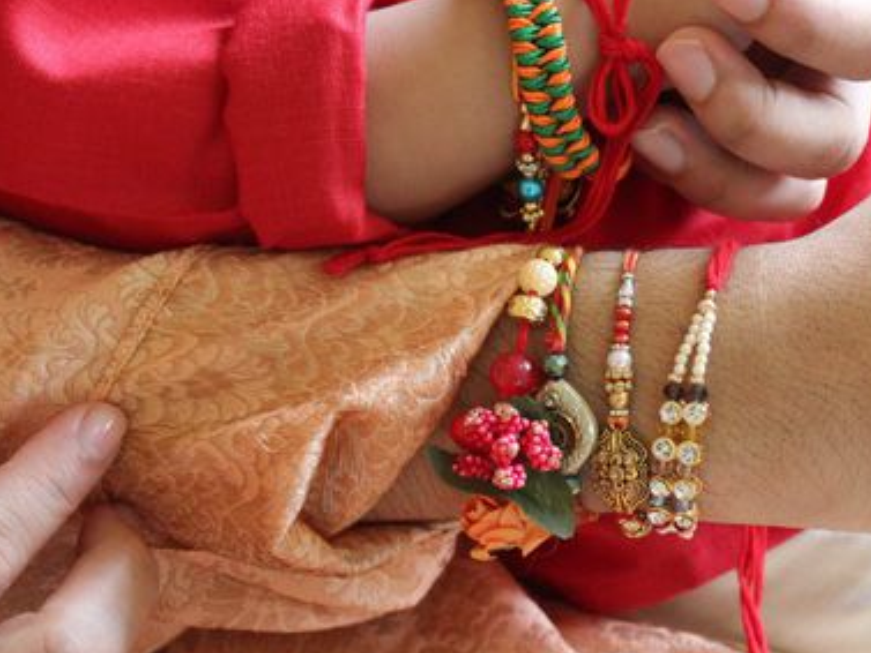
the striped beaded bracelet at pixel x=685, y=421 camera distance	47 centimetres
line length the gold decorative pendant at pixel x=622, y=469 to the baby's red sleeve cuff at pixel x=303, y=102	10 centimetres
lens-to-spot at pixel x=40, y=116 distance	46 centimetres
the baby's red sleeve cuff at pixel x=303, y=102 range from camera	47 centimetres
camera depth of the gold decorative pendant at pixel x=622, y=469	47 centimetres
